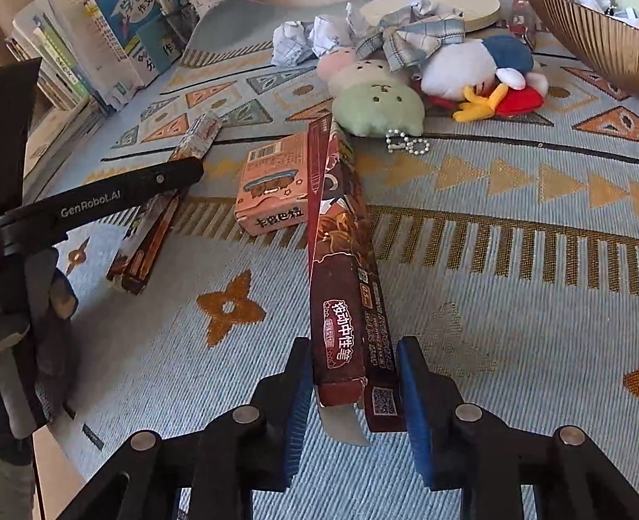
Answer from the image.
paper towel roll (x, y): No paper towel roll in this image.
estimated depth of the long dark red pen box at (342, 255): 0.127 m.
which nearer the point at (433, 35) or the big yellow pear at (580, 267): Big yellow pear not found.
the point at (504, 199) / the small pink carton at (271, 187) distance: 0.115 m.
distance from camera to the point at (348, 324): 0.109 m.
